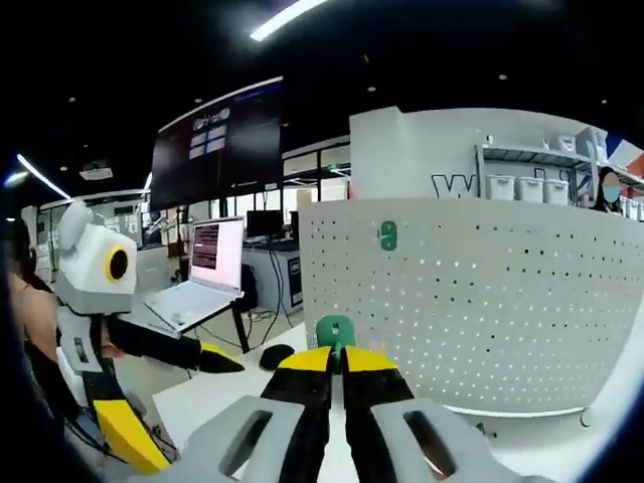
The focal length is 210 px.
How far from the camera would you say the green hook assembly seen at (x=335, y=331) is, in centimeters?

Somewhere near 12.7 centimeters.

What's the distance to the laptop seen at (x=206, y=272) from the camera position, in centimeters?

Roughly 68.1 centimeters from the viewpoint.

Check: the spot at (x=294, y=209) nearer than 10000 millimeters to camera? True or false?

true

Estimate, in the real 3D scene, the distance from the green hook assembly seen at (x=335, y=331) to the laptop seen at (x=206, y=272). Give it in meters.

approx 0.731 meters

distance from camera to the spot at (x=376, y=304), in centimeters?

Approximately 34.2 centimeters.

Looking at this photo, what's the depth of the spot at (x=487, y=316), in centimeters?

About 23.4 centimeters from the camera.

